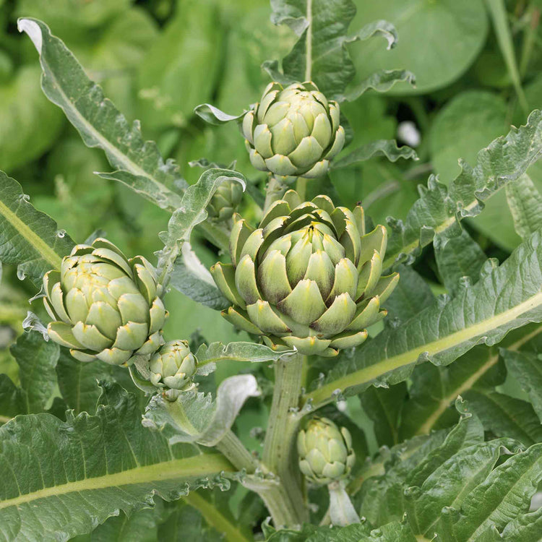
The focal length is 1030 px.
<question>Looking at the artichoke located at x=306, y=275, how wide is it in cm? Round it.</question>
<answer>10cm wide.</answer>
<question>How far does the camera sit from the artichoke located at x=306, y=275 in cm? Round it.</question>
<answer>About 57cm.</answer>
